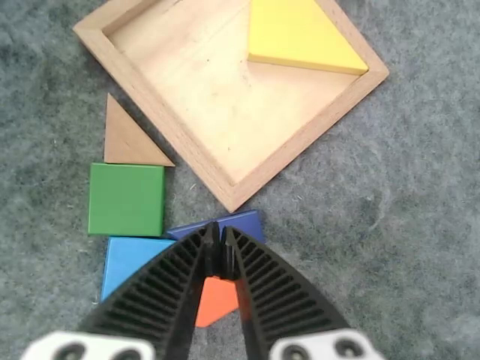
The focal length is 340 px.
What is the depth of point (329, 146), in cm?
20.4
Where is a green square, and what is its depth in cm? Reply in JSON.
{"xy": [127, 199], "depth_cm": 17.8}
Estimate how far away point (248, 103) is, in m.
0.197
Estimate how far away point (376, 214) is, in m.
0.205
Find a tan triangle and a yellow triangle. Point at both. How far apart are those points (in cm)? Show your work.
Tan triangle: pixel (128, 142), depth ≈ 18.1 cm
Yellow triangle: pixel (297, 34), depth ≈ 19.7 cm
Offset in the image plane ≈ 11.2 cm
Depth offset = 19.7 − 18.1 = 1.6 cm
Total distance = √(offset in the image plane² + depth offset²) = √(11.2² + 1.6²) = 11.3 cm
